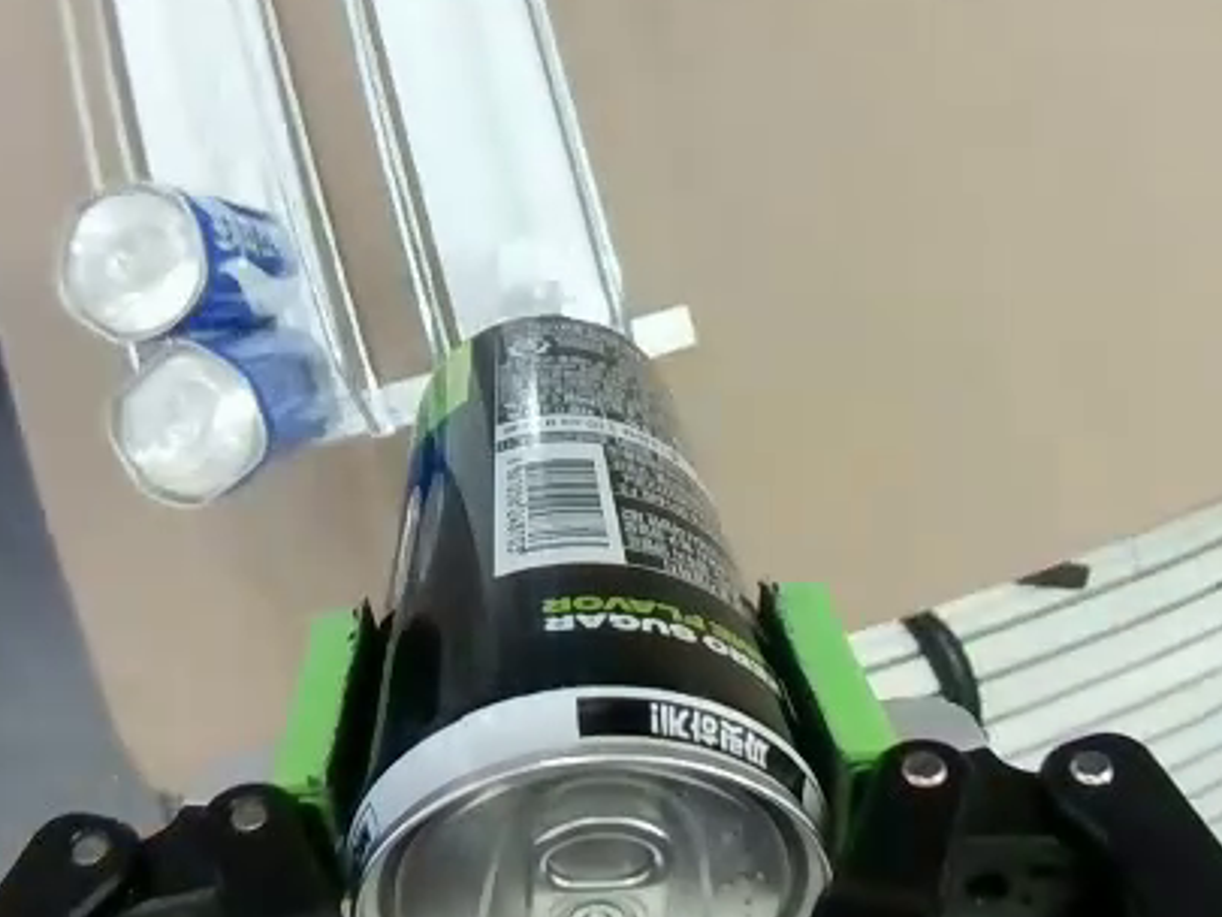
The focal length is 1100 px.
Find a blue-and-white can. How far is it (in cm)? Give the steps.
Position in the image: (209, 411)
Edge pixels: (181, 338), (258, 468)
Span in the image = sqrt((258 - 181)^2 + (468 - 338)^2) = 151 px
Physical span ≈ 4.8 cm
Depth = focal length * physical span / span in the image = 1100 * 4.8 / 151 = 35.0 cm
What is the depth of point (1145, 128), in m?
0.47
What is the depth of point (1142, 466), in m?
0.47
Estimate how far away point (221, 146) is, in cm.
46.8
